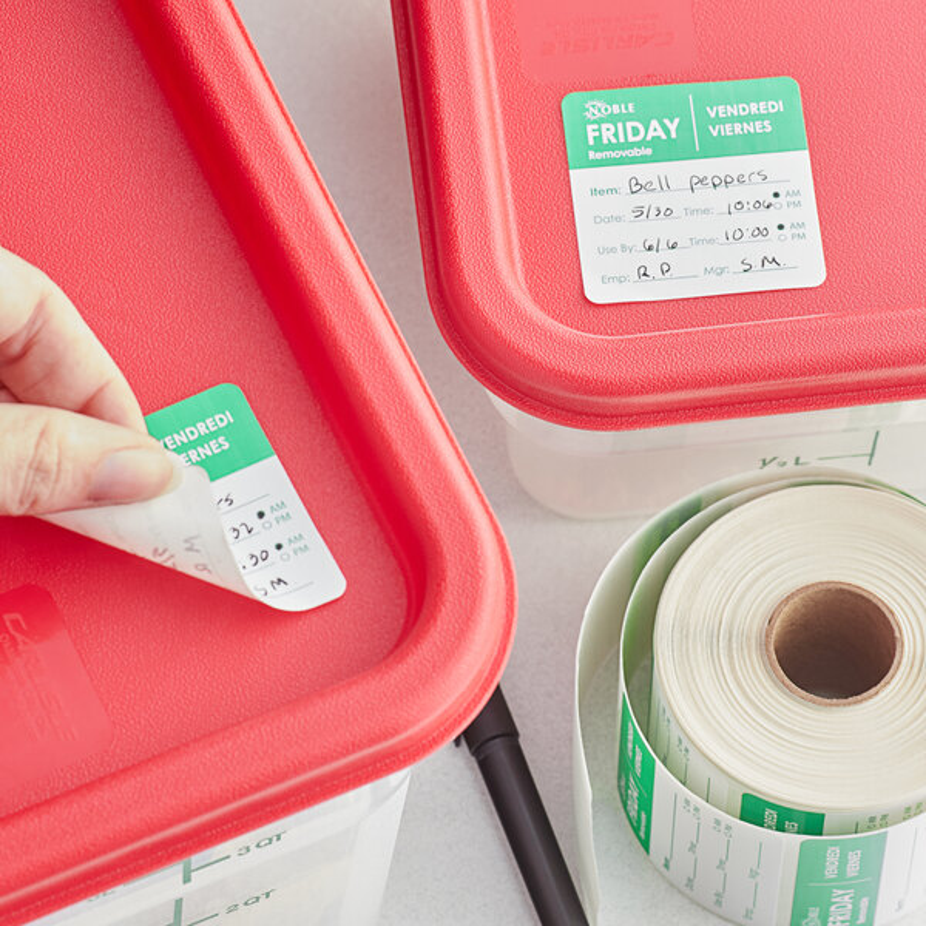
Input: Where along the depth axis is the label being peeled at (224,511), counting from the camera? Roughly is fine.
Output: 40 centimeters
Input: is the green day label at (692,189) further away than 91 centimeters from cam
Output: no
Input: The cardboard roll core is how far from the camera? Roughly is fine.
Output: 46 centimeters
Input: What is the true 3D distance from the green day label at (692,189) to the cardboard roll core at (834,644)? Roughly is fine.
Output: 10 centimeters
Input: From the camera, how far is pixel (386,364)? Roughly is fine.
Output: 41 centimeters
